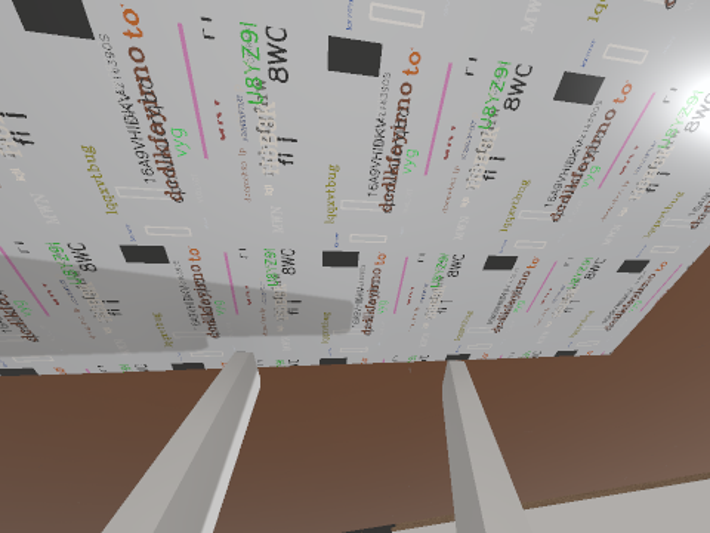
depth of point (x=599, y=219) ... 4 in
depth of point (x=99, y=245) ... 4 in
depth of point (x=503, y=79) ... 3 in
